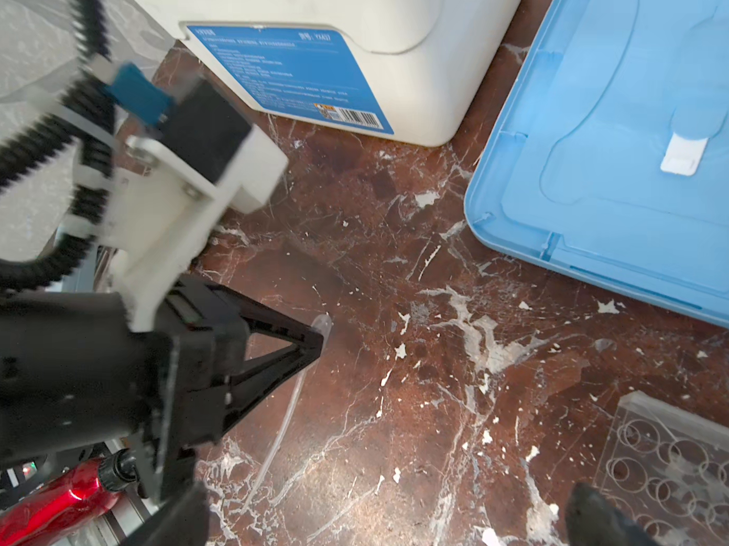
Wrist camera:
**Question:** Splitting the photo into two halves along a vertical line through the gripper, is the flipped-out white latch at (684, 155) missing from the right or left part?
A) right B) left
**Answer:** B) left

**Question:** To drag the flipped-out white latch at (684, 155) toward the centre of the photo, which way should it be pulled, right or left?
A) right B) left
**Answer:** B) left

